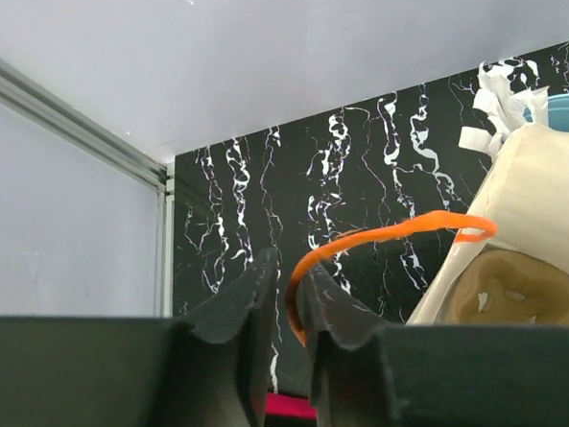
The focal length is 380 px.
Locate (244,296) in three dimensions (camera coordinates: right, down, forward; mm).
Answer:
(-10, 21, 95)

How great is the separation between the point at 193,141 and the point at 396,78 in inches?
12.36

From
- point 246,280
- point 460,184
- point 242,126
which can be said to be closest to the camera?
point 246,280

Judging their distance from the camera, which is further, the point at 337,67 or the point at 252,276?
the point at 337,67

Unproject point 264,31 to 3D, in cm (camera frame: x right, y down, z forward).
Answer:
(-2.2, -19.6, 40.0)

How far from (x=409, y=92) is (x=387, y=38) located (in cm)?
10.5

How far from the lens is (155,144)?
0.585 meters

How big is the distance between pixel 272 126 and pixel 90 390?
1.834 ft

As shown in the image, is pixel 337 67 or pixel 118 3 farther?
pixel 337 67

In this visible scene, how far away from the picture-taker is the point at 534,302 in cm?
35.8

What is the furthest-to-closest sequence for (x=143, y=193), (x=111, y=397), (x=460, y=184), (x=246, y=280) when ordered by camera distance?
1. (x=143, y=193)
2. (x=460, y=184)
3. (x=246, y=280)
4. (x=111, y=397)

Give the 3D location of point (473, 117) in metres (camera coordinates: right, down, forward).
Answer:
(0.239, -0.121, 0.464)

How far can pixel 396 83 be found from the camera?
0.501m

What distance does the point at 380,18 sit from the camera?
39.8 centimetres

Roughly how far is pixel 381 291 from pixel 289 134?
262mm

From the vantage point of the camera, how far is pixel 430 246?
1.421ft

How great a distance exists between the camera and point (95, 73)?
1.423 ft

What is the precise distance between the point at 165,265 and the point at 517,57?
563 millimetres

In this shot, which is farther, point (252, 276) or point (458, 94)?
point (458, 94)

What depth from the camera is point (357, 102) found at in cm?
53.1

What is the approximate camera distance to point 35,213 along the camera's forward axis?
43.1 centimetres

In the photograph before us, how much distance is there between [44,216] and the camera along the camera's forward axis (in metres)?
0.442

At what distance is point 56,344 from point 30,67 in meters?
0.498
